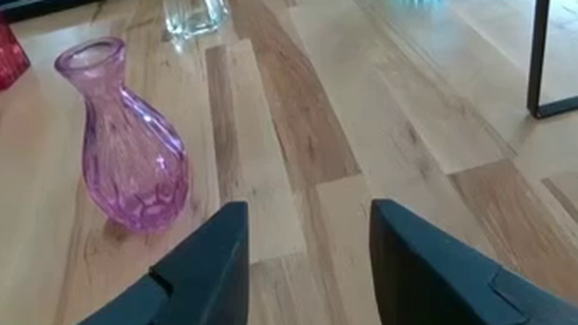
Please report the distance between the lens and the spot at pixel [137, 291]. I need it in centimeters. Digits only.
6.9
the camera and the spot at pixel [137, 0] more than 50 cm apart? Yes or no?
Yes
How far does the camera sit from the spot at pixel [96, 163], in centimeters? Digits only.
30.1
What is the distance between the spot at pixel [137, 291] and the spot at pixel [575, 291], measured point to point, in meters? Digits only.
0.240
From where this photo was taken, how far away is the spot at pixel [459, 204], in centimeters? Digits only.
30.7
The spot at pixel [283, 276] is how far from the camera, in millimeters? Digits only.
289
